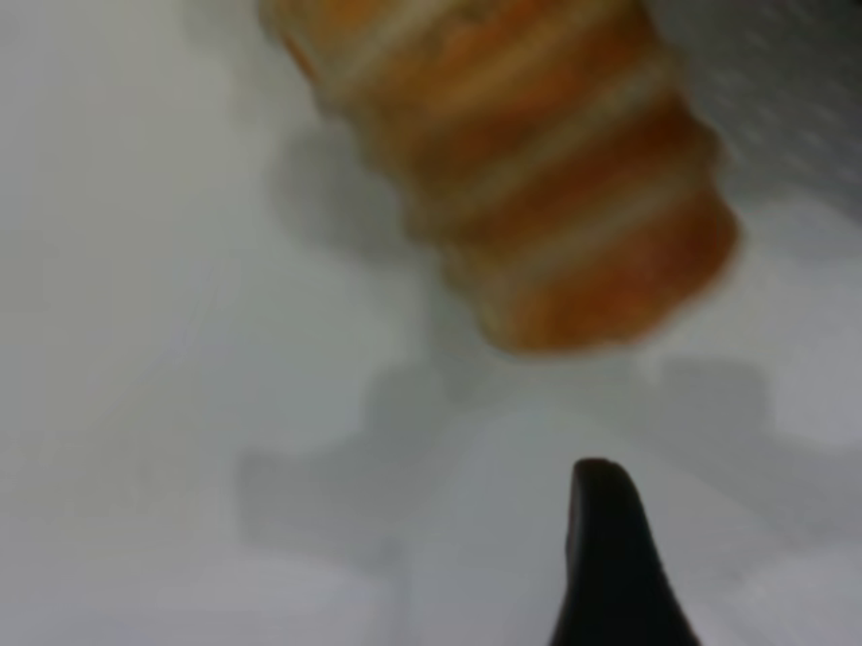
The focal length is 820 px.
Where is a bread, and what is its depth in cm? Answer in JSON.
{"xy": [539, 175], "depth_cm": 15.1}
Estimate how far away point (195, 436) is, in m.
0.206
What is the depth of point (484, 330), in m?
0.171
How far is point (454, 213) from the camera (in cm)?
15.4
